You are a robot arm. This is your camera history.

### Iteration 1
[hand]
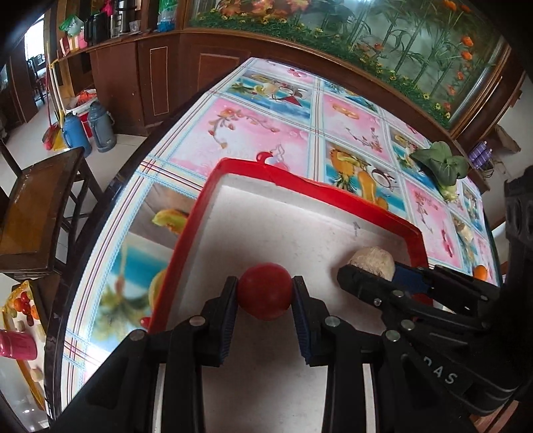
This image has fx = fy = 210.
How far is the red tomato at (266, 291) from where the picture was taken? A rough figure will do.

about 10 centimeters

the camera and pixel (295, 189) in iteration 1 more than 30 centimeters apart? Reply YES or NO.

NO


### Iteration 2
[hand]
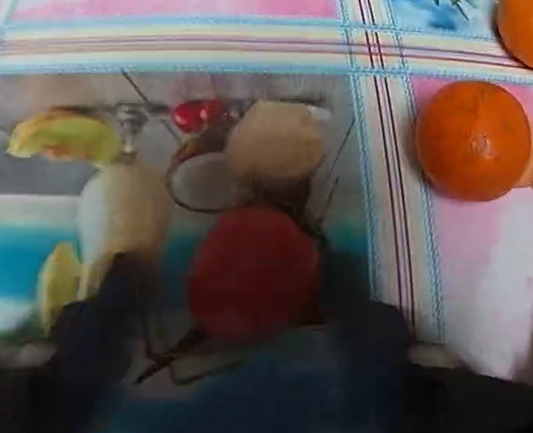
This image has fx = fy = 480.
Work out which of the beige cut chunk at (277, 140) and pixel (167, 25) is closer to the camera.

the beige cut chunk at (277, 140)


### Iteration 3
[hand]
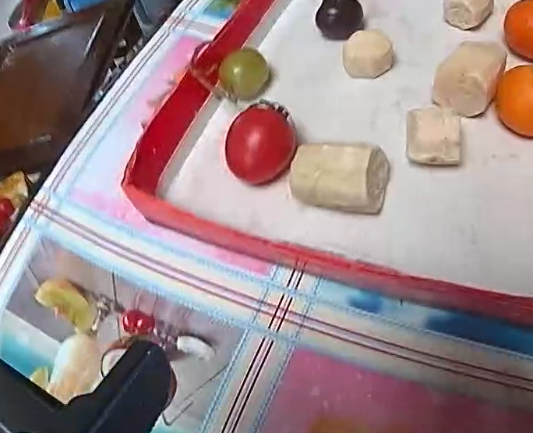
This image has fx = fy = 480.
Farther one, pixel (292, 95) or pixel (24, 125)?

pixel (24, 125)

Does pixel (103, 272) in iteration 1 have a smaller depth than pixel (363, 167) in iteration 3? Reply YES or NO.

YES

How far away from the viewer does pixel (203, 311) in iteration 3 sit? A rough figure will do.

about 20 centimeters

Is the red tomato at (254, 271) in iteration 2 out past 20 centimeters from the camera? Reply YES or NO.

NO

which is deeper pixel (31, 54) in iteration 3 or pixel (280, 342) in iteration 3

pixel (31, 54) in iteration 3

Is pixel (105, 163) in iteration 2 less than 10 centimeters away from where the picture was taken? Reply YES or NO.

NO

